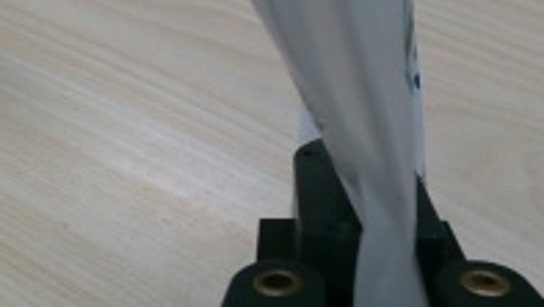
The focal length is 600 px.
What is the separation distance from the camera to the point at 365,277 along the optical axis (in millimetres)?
78

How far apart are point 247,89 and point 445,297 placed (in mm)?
153

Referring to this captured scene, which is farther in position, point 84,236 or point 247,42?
point 247,42

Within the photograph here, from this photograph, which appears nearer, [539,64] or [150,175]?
[150,175]

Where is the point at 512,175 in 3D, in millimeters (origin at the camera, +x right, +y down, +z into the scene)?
(77, 7, 189)

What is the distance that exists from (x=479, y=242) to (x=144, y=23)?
0.150 m

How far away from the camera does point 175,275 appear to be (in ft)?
0.566

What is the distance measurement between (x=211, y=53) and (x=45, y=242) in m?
0.090

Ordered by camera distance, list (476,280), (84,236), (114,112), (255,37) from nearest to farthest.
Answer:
(476,280)
(84,236)
(114,112)
(255,37)

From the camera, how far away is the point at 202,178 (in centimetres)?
19.2

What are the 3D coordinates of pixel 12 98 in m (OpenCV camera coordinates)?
(-0.092, -0.020, 0.217)

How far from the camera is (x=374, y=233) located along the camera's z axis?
7.9 cm

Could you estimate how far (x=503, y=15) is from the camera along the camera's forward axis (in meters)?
0.235

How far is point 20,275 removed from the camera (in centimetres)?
17.4

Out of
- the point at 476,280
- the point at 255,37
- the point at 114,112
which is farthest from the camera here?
the point at 255,37

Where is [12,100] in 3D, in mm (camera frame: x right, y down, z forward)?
(-92, -19, 216)

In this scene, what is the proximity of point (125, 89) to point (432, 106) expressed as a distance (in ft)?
0.357

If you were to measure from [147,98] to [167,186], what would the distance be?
0.131 feet

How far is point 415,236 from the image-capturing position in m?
0.081

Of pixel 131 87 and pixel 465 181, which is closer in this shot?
pixel 465 181

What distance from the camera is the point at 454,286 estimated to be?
7.2 cm

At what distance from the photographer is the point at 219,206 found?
0.186m

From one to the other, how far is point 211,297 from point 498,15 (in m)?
0.158
